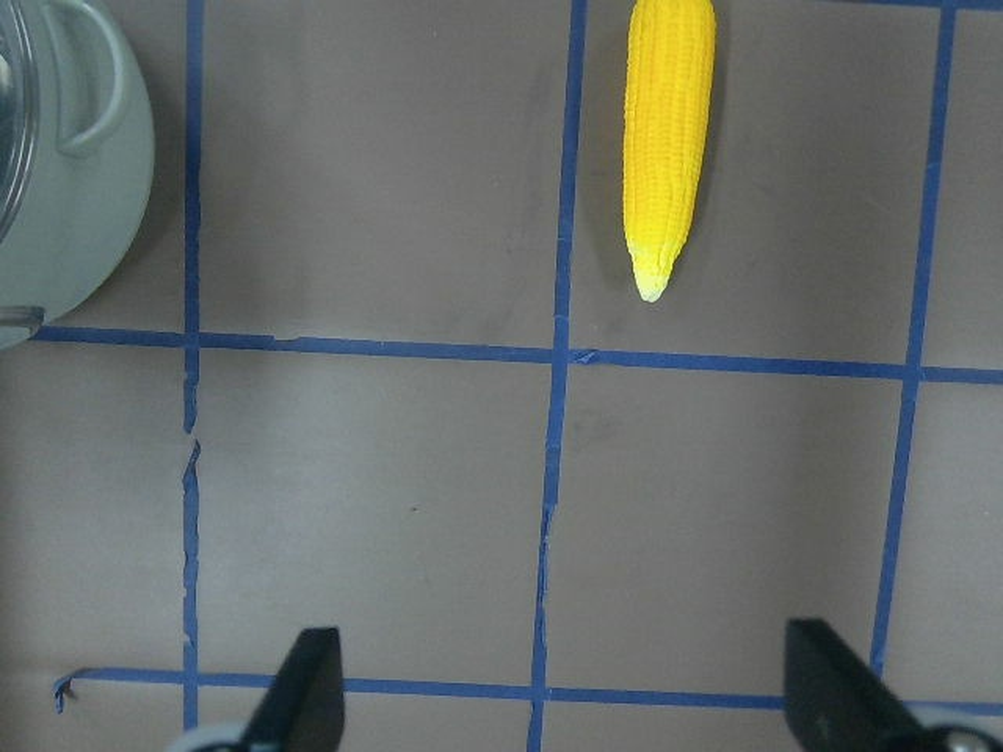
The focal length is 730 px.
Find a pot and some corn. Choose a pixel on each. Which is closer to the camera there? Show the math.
Pot: at (74, 102), depth ≈ 34.8 cm
Corn: at (669, 46), depth ≈ 41.8 cm
Depths: 34.8 < 41.8
Closer: pot
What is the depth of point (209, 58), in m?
0.46
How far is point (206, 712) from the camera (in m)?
0.51
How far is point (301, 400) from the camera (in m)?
0.48
